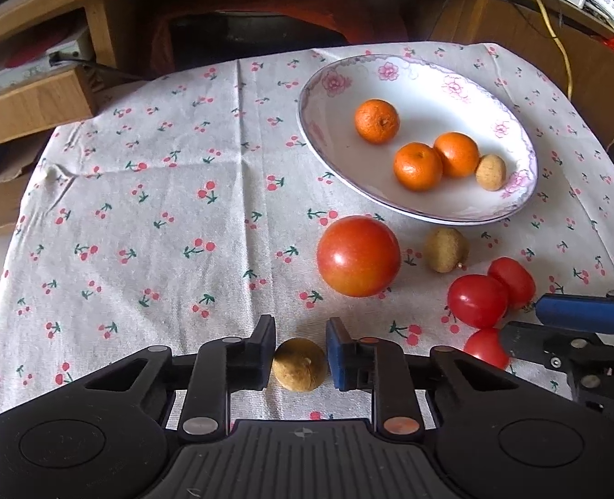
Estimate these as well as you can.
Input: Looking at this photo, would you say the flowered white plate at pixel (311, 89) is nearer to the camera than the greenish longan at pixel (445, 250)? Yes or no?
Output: No.
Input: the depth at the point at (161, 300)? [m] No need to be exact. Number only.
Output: 0.18
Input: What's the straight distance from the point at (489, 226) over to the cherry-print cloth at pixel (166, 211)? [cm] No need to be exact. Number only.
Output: 22
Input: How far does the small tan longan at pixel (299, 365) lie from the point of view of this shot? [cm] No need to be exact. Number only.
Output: 14
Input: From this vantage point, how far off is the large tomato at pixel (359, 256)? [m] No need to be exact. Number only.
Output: 0.16
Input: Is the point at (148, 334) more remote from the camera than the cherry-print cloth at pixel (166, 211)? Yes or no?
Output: No.
